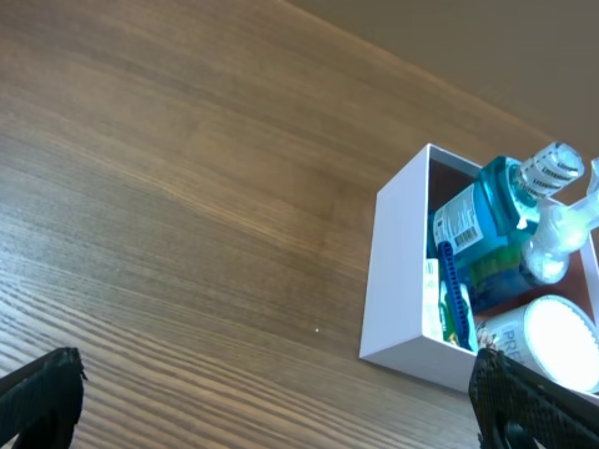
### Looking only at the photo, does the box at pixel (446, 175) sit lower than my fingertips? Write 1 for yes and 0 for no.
0

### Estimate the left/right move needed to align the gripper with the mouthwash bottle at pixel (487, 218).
Right by 17.7 cm

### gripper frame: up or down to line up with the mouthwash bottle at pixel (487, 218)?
Down

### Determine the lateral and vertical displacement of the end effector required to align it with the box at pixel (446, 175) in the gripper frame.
Right by 17.0 cm, then down by 6.3 cm

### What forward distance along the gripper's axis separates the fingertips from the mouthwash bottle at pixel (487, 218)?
24.0 cm

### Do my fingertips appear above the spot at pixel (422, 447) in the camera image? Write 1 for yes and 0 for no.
1

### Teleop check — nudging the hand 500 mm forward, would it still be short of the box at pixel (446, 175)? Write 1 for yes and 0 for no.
0

